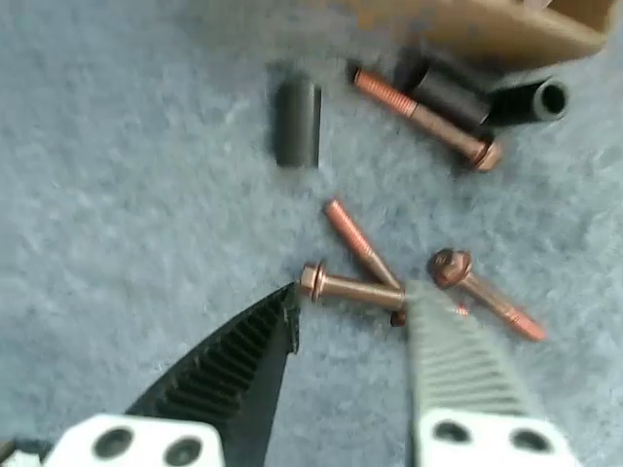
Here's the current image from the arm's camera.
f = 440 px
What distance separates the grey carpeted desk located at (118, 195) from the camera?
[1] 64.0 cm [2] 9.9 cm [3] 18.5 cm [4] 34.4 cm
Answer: 3
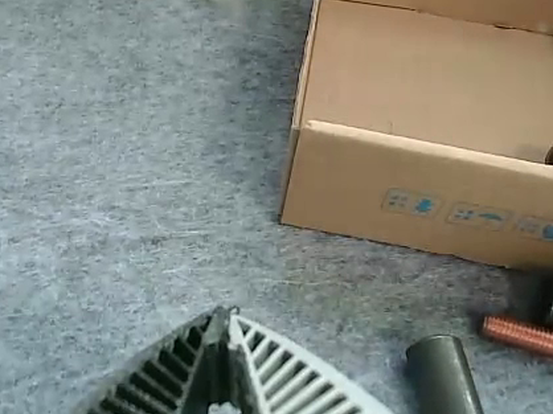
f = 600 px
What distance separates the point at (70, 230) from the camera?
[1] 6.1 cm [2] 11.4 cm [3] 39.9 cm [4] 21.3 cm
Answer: 4
